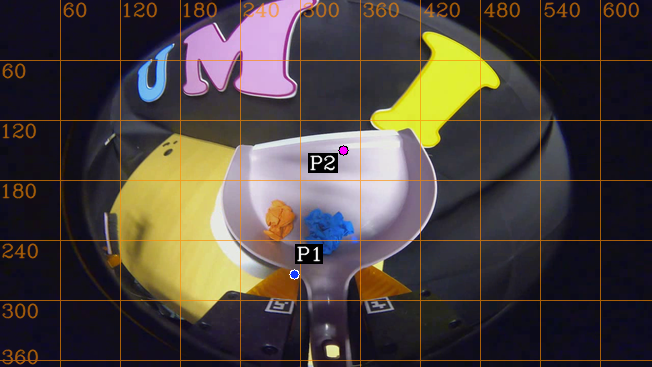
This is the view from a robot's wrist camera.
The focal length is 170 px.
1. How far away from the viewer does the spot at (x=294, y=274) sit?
about 99 mm
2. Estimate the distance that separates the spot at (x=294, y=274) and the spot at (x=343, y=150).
about 131 mm
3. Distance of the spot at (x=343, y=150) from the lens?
about 156 mm
